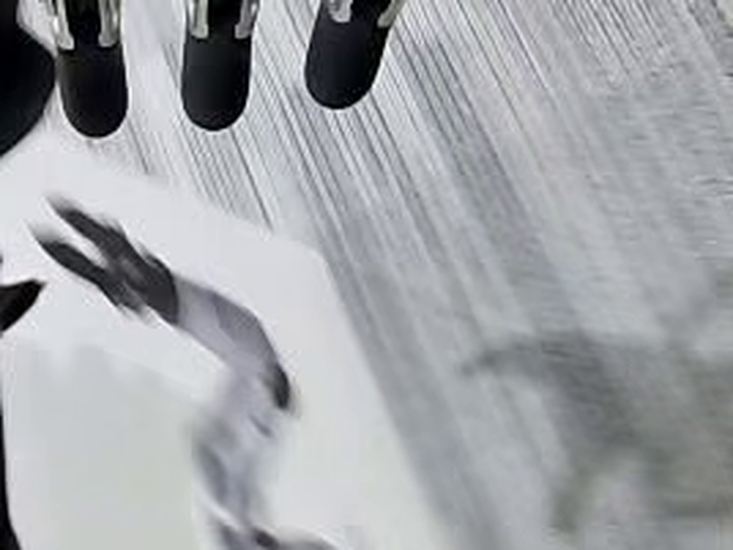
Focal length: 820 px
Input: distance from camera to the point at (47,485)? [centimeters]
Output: I'd estimate 25.8 cm.
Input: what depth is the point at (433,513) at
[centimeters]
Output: The point at (433,513) sits about 61.0 cm away.
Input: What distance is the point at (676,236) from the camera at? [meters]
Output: I'd estimate 0.577 m.
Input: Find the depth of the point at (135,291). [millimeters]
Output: 358 mm.
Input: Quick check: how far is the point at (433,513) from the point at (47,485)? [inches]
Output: They're about 15.5 in apart.
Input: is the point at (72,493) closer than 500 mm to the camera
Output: yep
